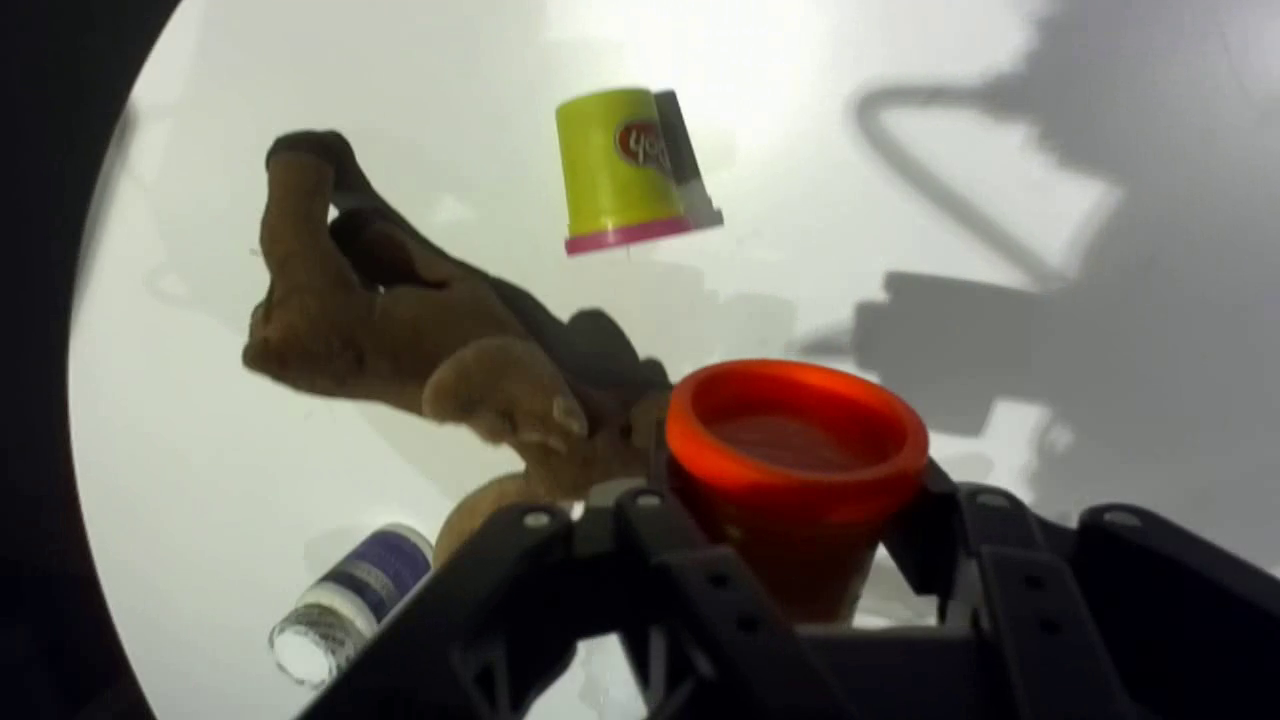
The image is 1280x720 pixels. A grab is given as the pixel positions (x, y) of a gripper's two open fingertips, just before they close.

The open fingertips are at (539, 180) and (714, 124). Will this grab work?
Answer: Yes

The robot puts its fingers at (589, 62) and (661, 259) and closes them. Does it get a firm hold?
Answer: Yes

